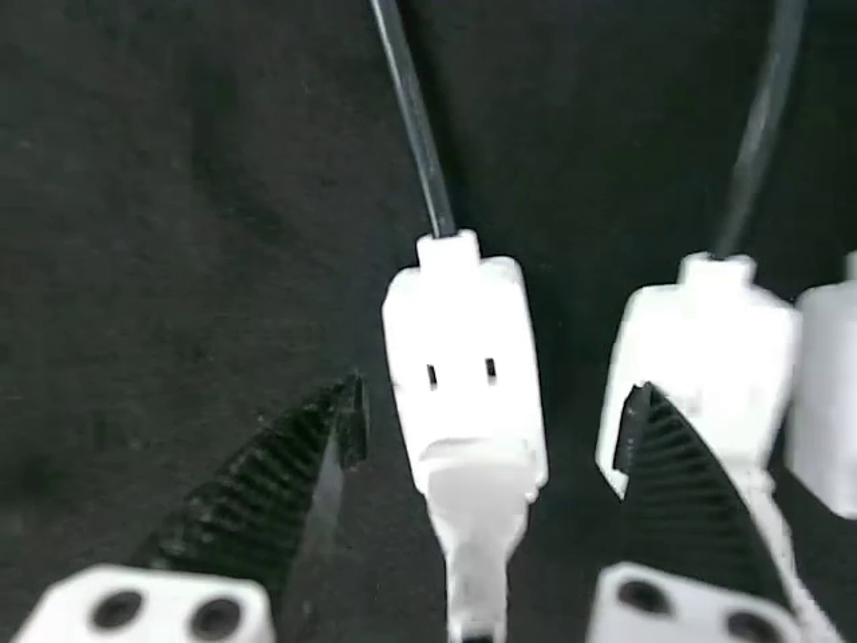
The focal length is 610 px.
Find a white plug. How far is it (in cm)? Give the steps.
Pixel: (457, 311)
Opposite edges: (408, 447), (543, 426)
Span in the image = √((543 - 408)² + (447 - 426)²) = 137 px
Actual span ≈ 2.8 cm
Distance from the camera = focal length × actual span / span in the image = 610 × 2.8 / 137 = 12.5 cm
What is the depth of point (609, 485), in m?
0.151
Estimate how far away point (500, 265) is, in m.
0.119
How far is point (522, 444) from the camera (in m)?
0.122
